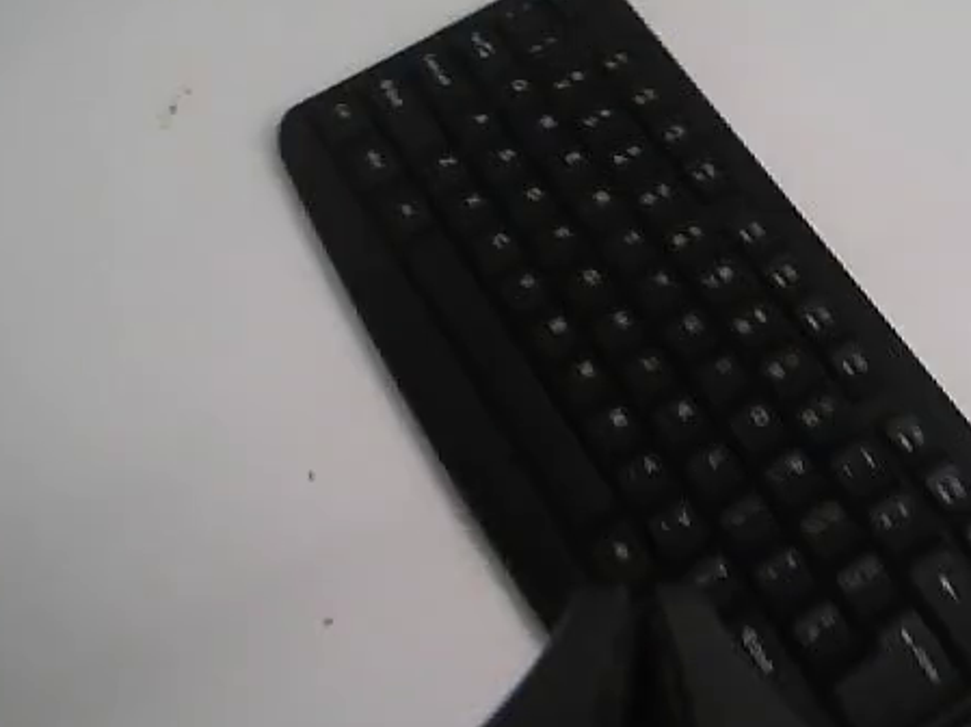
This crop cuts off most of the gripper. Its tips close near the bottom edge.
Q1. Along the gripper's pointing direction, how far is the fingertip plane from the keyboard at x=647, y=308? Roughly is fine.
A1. ~240 millimeters.

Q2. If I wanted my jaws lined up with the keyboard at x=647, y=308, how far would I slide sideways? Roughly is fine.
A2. Right by 8 millimeters.

